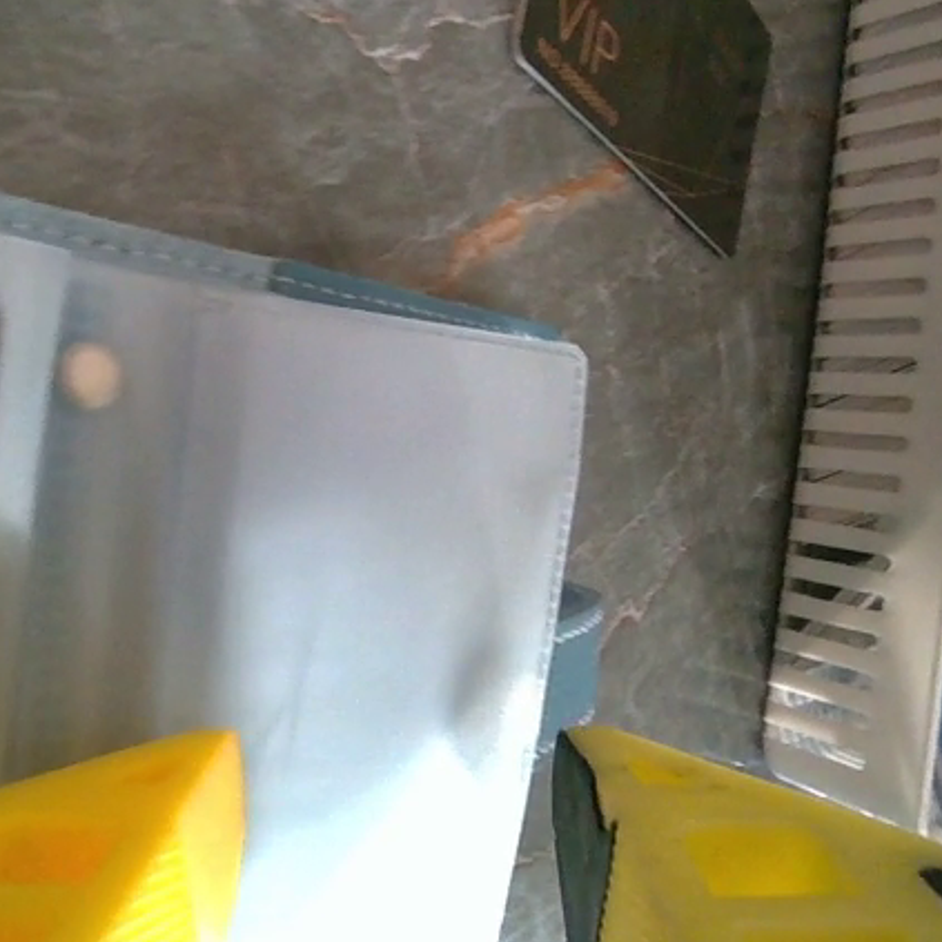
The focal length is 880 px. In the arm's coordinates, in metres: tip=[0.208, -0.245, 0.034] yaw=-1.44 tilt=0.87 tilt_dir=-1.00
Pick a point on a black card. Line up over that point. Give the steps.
Black card: at (644, 50)
Spot straight below the gripper: (306, 742)
Error right in the picture ~ 0.095 m
Error up in the picture ~ 0.100 m
Picture right, in the arm's axes = (cos(yaw), sin(yaw)) = (cos(-1.44), sin(-1.44)) = (0.130, -0.991)
Picture up, in the arm's axes = (-sin(yaw), cos(yaw)) = (0.991, 0.130)
Move = error right * picture right + error up * picture up = 0.095 * (0.130, -0.991) + 0.100 * (0.991, 0.130) = (0.111, -0.081) m
Target = tip + move = (0.208, -0.245) + (0.111, -0.081) = (0.319, -0.326) m
Distance to move = sqrt(0.111**2 + (-0.081)**2) = 0.137 m
Lined up to begin with (within 0.02 m)? 0.137 >= 0.02, so no
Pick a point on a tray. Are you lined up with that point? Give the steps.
Tray: at (896, 361)
Spot straight below the gripper: (306, 742)
Error right in the picture ~ 0.179 m
Error up in the picture ~ 0.040 m
Picture right, in the arm's axes = (cos(yaw), sin(yaw)) = (cos(-1.44), sin(-1.44)) = (0.130, -0.991)
Picture up, in the arm's axes = (-sin(yaw), cos(yaw)) = (0.991, 0.130)
Move = error right * picture right + error up * picture up = 0.179 * (0.130, -0.991) + 0.040 * (0.991, 0.130) = (0.063, -0.172) m
Target = tip + move = (0.208, -0.245) + (0.063, -0.172) = (0.271, -0.417) m
Distance to move = sqrt(0.063**2 + (-0.172)**2) = 0.183 m
Lined up (within 0.02 m)? 0.183 >= 0.02, so no
